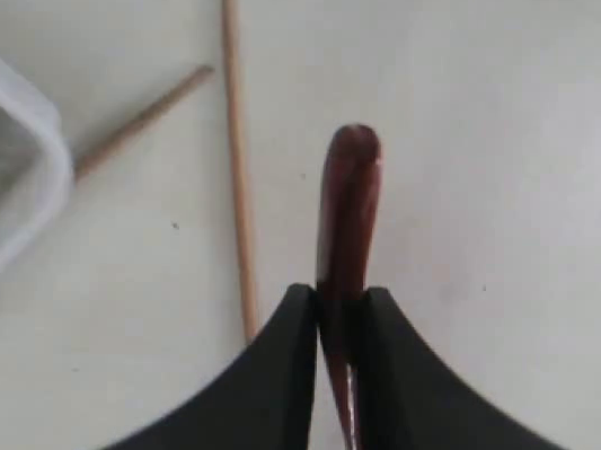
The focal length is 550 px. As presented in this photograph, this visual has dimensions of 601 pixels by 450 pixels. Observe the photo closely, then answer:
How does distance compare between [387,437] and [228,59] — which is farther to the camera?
[228,59]

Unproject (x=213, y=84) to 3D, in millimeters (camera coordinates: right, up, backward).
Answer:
(-37, 61, -238)

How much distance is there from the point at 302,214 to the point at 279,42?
8.1cm

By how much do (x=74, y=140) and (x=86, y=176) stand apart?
1.5cm

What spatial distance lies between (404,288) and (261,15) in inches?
6.13

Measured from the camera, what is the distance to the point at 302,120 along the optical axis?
25.4 centimetres

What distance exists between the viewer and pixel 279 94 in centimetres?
24.8

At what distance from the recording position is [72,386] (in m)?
0.259

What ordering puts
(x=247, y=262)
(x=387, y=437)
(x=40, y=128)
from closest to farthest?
(x=387, y=437)
(x=40, y=128)
(x=247, y=262)

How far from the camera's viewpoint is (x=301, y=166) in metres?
0.260

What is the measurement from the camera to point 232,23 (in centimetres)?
23.2

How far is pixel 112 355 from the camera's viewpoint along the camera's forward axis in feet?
0.853

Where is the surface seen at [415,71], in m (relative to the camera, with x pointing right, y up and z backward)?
(0.056, 0.074, -0.263)

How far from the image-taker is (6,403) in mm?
253

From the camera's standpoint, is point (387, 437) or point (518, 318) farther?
point (518, 318)

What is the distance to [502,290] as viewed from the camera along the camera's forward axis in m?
0.316

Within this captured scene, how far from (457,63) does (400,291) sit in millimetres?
121

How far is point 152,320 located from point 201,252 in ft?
0.125

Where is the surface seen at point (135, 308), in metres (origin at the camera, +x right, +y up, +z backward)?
(-0.074, -0.037, -0.257)

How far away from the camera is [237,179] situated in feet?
0.829

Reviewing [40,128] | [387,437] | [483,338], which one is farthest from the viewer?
[483,338]

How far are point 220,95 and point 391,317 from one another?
16.5cm

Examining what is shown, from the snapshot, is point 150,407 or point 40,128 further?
point 150,407
